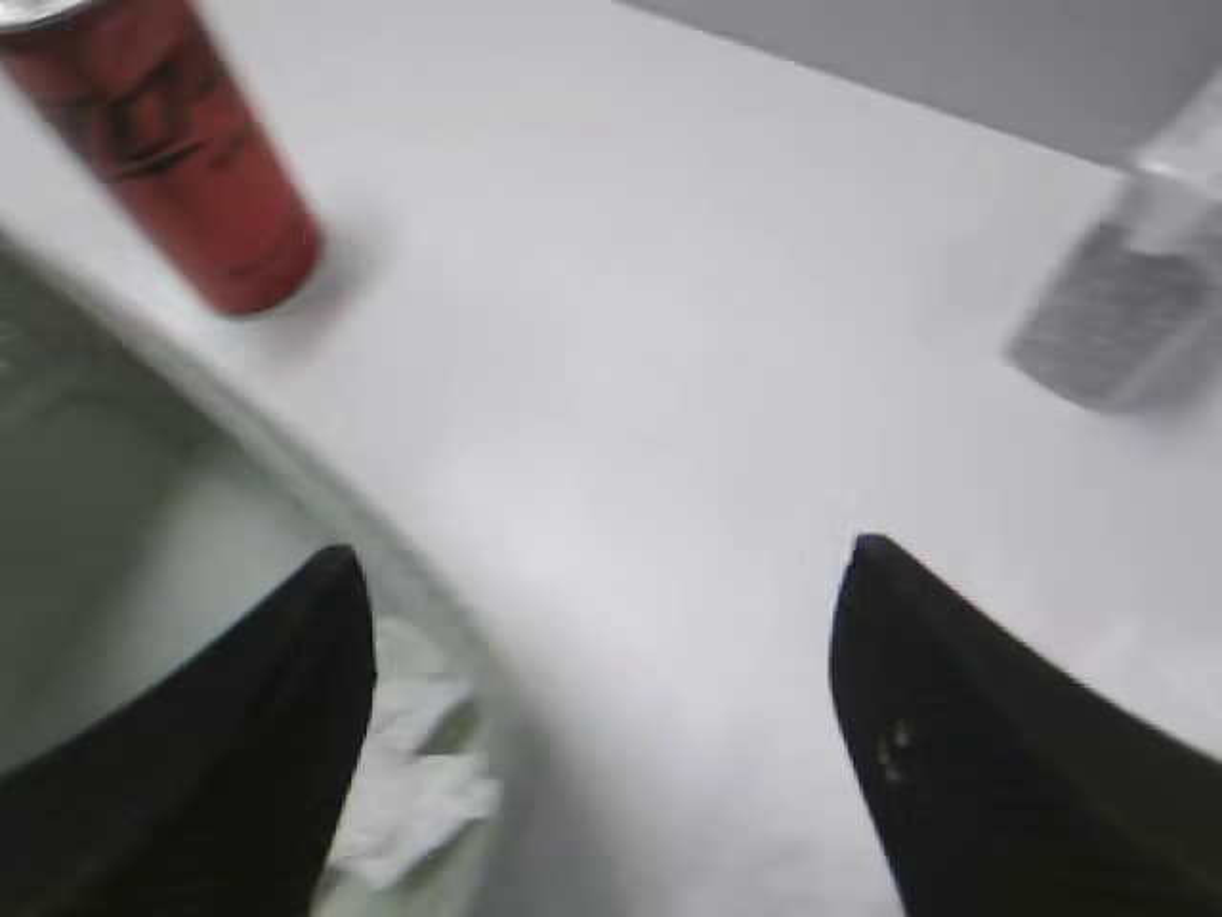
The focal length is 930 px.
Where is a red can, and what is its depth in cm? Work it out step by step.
Pixel: (184, 153)
Edges: (103, 184), (231, 75)
Apparent size = √((231 − 103)² + (184 − 75)²) = 168 px
True size ≈ 4.6 cm
Distance from the camera = focal length × true size ÷ apparent size = 930 × 4.6 ÷ 168 = 25.5 cm
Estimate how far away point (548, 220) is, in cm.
36.0
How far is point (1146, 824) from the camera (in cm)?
6.4
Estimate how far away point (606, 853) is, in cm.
26.6
